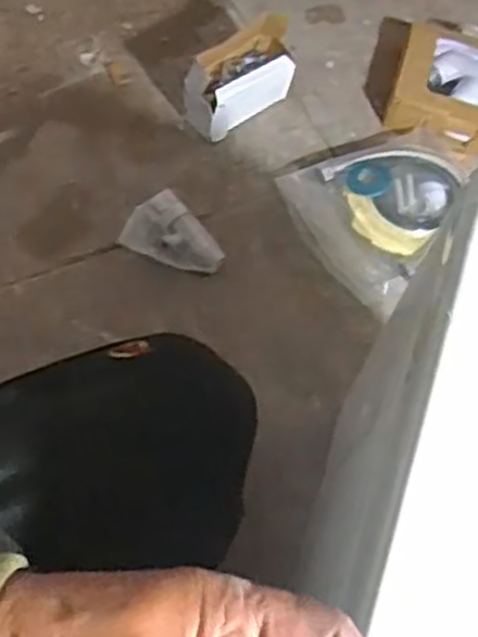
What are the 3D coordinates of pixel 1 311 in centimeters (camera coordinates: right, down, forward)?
(-22.2, -0.6, 77.2)

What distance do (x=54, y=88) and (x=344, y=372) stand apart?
0.441 m

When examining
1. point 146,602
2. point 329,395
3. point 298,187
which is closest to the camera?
point 146,602

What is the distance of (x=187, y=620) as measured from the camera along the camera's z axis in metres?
0.270

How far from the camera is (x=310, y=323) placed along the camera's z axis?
2.585 feet

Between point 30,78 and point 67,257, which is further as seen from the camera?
point 30,78

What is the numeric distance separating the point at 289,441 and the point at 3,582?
0.526m

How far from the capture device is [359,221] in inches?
32.90

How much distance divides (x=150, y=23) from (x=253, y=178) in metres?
0.258

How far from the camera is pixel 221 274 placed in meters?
0.807

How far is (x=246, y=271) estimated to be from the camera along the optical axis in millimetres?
808

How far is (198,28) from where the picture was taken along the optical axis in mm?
969

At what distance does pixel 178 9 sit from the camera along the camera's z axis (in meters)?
0.978

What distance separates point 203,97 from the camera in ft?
2.821

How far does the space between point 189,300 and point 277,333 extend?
0.089 m

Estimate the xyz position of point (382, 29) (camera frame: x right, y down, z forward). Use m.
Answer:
(0.170, -0.343, 0.991)

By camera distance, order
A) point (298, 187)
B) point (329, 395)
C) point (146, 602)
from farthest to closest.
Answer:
point (298, 187) → point (329, 395) → point (146, 602)

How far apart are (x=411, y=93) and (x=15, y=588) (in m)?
0.772

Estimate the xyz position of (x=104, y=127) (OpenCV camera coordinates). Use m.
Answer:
(-0.143, -0.205, 0.880)

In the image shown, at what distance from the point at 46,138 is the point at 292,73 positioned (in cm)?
27.4

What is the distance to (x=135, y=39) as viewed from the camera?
94.8 cm

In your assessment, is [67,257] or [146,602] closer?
[146,602]
